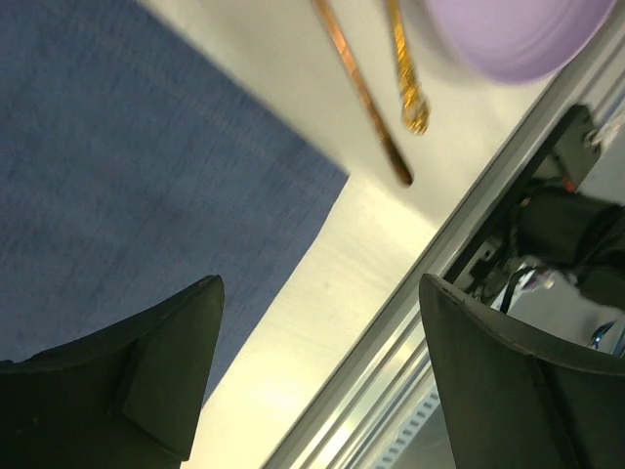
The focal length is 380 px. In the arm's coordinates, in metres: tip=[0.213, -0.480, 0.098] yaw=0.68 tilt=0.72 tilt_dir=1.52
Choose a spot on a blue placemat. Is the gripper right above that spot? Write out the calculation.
Blue placemat: pixel (150, 180)
Spot straight below the gripper: (254, 230)
Gap right in the picture ~ -0.048 m
Gap up in the picture ~ 0.035 m
Picture right, in the arm's axes = (cos(yaw), sin(yaw)) = (cos(0.68), sin(0.68)) = (0.778, 0.629)
Picture up, in the arm's axes = (-sin(yaw), cos(yaw)) = (-0.629, 0.778)
Move = gap right * picture right + gap up * picture up = -0.048 * (0.778, 0.629) + 0.035 * (-0.629, 0.778) = (-0.059, -0.003) m
New position = tip + move = (0.213, -0.480) + (-0.059, -0.003) = (0.154, -0.483) m
Length of the move = sqrt((-0.059)**2 + (-0.003)**2) = 0.059 m
Lined up (within 0.02 m)? 0.059 >= 0.02, so no
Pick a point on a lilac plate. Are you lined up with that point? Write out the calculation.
Lilac plate: pixel (518, 41)
Spot straight below the gripper: (254, 230)
Gap right in the picture ~ 0.198 m
Gap up in the picture ~ 0.102 m
Picture right, in the arm's axes = (cos(yaw), sin(yaw)) = (cos(0.68), sin(0.68)) = (0.778, 0.629)
Picture up, in the arm's axes = (-sin(yaw), cos(yaw)) = (-0.629, 0.778)
Move = gap right * picture right + gap up * picture up = 0.198 * (0.778, 0.629) + 0.102 * (-0.629, 0.778) = (0.090, 0.204) m
New position = tip + move = (0.213, -0.480) + (0.090, 0.204) = (0.303, -0.276) m
Length of the move = sqrt(0.090**2 + 0.204**2) = 0.223 m
Lined up (within 0.02 m)? 0.223 >= 0.02, so no
